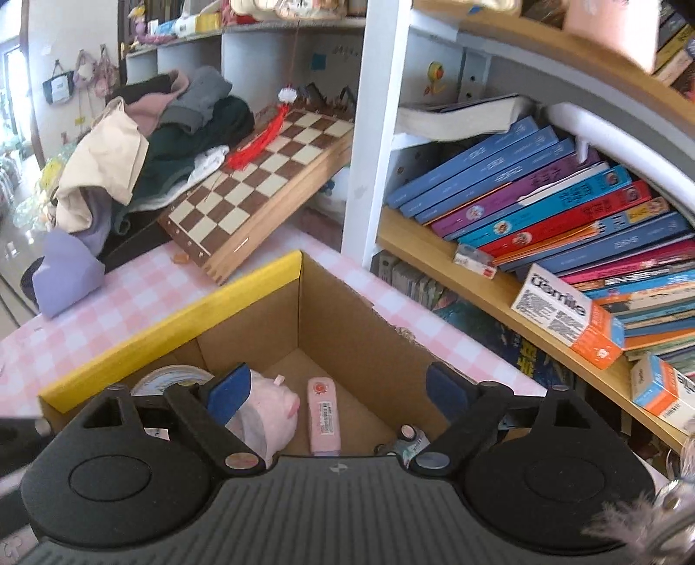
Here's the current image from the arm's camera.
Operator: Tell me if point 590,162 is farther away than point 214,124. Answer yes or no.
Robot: no
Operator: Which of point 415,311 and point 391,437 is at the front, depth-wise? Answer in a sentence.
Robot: Point 391,437 is nearer the lens.
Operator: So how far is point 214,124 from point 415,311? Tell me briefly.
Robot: Roughly 42.1cm in a straight line.
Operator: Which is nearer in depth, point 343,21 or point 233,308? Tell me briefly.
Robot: Going with point 233,308.
